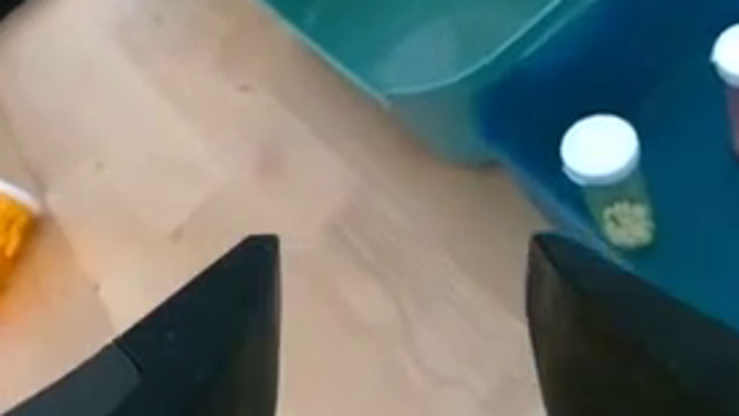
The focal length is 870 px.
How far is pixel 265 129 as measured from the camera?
1.539 feet

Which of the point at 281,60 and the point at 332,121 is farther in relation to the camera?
the point at 281,60

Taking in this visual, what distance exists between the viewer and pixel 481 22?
44.6 cm

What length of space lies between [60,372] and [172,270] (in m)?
0.074

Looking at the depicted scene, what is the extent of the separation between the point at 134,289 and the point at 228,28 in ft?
0.597

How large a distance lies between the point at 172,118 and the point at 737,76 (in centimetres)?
31.7

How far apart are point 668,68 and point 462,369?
0.514 ft

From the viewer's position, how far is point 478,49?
0.438 m

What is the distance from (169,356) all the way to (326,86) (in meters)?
0.404

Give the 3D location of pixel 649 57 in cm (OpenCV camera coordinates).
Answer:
(11.8, -6.5, 36.9)

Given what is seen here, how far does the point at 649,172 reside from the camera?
36.7 cm

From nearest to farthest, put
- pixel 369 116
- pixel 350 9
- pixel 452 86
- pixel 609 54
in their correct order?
pixel 452 86, pixel 609 54, pixel 369 116, pixel 350 9

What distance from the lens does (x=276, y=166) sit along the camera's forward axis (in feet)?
1.478

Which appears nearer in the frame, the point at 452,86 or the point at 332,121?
the point at 452,86

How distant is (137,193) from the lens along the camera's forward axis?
18.92 inches

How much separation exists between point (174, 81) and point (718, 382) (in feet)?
1.589

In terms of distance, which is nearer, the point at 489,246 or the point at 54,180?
the point at 489,246

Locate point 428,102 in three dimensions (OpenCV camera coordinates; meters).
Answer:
(0.022, -0.042, 0.339)

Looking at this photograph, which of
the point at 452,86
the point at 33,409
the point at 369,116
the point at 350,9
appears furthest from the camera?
the point at 350,9

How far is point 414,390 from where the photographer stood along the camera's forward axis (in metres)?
0.356

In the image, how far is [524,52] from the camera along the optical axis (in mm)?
332

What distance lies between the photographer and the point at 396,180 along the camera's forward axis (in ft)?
1.367

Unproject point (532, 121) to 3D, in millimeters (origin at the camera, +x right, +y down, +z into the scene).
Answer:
(65, -36, 354)
